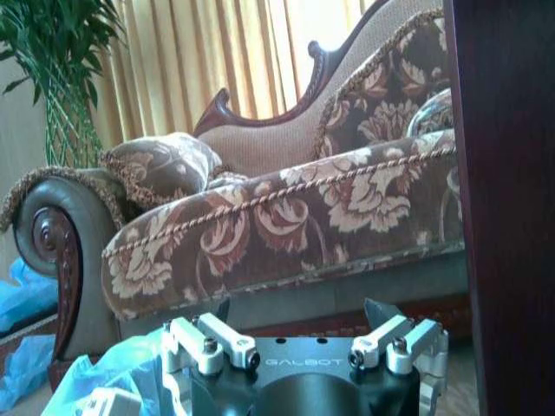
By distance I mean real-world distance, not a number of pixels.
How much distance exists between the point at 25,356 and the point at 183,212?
1.01 m

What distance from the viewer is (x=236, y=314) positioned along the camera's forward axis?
0.81 metres

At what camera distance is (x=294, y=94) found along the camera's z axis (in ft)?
7.30

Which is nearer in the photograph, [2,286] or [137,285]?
[137,285]

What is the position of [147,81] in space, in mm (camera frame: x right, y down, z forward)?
(-1125, -843, 2376)

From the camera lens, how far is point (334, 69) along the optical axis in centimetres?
163.2

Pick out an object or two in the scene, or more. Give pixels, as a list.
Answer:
- bag (129, 367)

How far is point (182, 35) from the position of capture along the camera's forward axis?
2.29 m

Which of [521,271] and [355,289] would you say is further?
[355,289]

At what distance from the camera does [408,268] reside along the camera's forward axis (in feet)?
2.41

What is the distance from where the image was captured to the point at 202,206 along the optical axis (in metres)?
0.75

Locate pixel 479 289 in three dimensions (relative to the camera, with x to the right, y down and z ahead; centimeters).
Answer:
(26.2, 7.5, 36.8)

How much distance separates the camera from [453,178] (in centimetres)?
62.7

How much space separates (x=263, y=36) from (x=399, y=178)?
1928 mm

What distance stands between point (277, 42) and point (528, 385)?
2.22m

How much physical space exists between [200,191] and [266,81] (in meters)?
1.43

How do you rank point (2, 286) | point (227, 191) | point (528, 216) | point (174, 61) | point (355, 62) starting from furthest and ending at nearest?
point (174, 61) → point (355, 62) → point (2, 286) → point (227, 191) → point (528, 216)

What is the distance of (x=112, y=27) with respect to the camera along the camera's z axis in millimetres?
2089
